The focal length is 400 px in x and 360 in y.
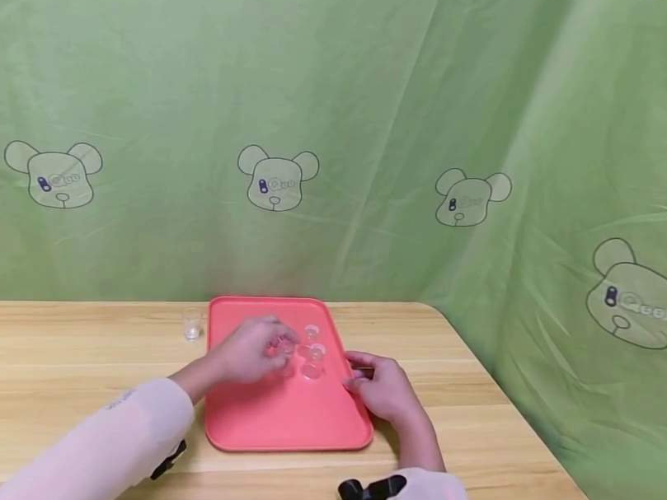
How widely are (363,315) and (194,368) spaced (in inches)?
15.81

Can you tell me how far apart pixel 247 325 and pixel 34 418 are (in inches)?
11.47

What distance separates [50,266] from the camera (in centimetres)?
57.5

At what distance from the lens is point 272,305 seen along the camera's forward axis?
733mm

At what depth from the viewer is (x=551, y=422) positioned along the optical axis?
2.126 feet

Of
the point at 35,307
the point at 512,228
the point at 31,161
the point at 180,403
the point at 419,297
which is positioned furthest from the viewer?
the point at 419,297

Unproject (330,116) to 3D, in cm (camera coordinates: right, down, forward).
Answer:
(-0.4, -20.6, 55.6)

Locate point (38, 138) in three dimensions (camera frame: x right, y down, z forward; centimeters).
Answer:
(-38.3, -16.2, 44.8)

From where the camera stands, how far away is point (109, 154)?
49.9 cm

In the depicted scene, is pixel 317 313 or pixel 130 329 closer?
pixel 130 329

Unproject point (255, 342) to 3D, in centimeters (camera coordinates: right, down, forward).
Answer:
(-9.9, 13.2, 50.7)

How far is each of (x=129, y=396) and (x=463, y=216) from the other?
598 millimetres

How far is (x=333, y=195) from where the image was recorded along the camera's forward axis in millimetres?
646

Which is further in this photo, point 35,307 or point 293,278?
point 293,278

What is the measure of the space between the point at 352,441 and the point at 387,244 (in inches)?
13.88

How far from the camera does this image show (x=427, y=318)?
2.687ft

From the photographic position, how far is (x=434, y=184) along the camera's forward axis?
2.244 ft

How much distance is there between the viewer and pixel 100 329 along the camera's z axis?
592 millimetres

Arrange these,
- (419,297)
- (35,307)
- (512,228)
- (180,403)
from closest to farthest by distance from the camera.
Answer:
(180,403), (35,307), (512,228), (419,297)

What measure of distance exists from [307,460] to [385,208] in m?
0.42

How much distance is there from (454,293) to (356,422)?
35.4 centimetres

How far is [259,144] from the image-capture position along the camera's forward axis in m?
0.56
